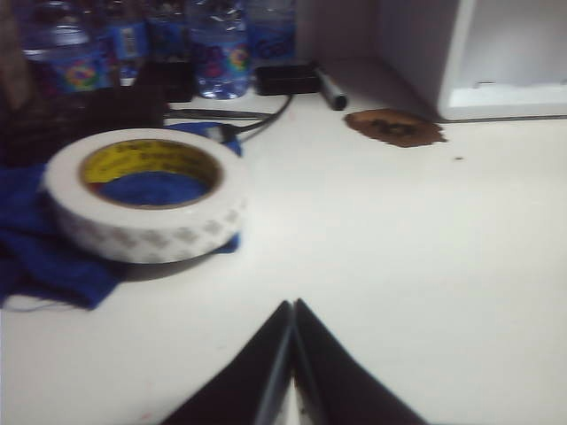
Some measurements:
Find the distance between the spot at [149, 30] and the camera.
0.525 m
Tell me how far into the scene the spot at [71, 158] sits, measured from the camera.
0.243 m
Determine whether the spot at [22, 227] is positioned farther from the camera than the spot at [445, 142]. Return a boolean.
false
Give me the depth of the spot at [502, 81].
0.443 m
What's the extra depth of the spot at [407, 104] beyond the spot at [477, 362]?
0.256 m
